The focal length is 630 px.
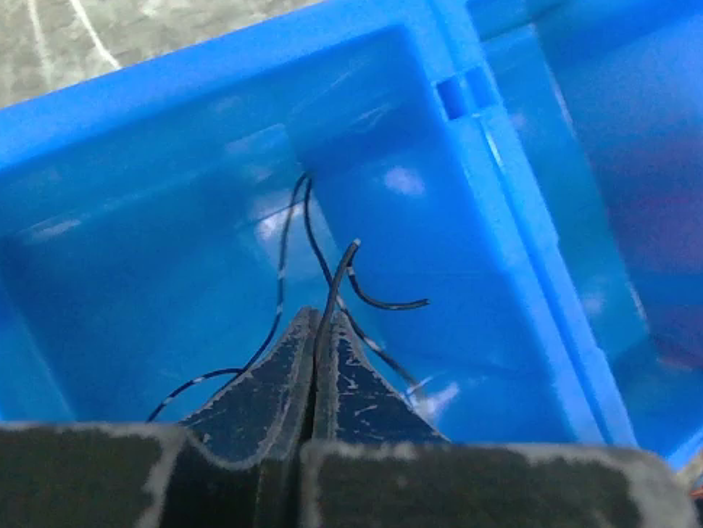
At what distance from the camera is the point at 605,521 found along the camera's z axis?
0.104ft

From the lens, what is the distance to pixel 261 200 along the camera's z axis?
0.265 m

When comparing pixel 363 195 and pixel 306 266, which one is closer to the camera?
pixel 363 195

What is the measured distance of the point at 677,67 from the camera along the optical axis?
27.1 centimetres

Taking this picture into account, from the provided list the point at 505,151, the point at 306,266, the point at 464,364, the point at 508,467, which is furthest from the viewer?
the point at 306,266

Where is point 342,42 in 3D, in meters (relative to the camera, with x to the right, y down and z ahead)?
(-0.002, -0.058, 0.164)

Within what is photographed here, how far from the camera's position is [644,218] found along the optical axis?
32.4 centimetres

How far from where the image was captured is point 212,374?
25.5 centimetres

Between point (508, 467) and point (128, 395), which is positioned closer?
point (508, 467)

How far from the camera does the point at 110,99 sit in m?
0.140

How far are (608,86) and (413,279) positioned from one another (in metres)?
0.157

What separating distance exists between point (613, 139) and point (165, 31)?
222mm

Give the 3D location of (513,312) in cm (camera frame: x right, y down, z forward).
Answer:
(4.9, 1.5, 18.9)

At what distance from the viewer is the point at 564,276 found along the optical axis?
0.624 ft

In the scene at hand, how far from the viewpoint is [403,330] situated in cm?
26.1

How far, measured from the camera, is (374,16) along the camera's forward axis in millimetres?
167

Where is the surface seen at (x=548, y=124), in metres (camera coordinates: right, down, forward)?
(0.104, -0.074, 0.329)

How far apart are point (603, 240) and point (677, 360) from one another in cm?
7.8

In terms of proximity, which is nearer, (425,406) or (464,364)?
(464,364)

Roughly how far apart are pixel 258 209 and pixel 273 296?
3.7 cm

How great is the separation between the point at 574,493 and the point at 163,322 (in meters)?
0.232

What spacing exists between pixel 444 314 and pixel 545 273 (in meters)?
0.048

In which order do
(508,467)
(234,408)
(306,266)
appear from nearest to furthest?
1. (508,467)
2. (234,408)
3. (306,266)
